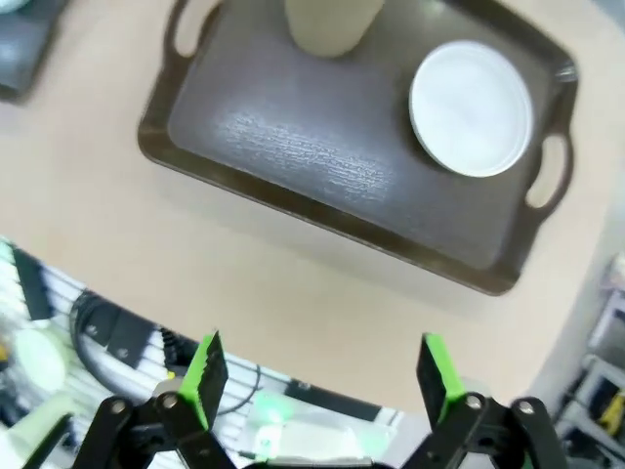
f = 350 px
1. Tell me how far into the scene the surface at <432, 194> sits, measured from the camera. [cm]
32.2 cm.
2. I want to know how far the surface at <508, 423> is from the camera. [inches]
3.5 in.
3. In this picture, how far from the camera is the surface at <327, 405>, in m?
0.515 m.
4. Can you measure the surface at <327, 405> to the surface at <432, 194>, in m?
0.368 m.
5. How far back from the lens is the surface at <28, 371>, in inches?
17.9 in.
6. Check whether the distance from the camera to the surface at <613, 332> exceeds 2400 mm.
No.
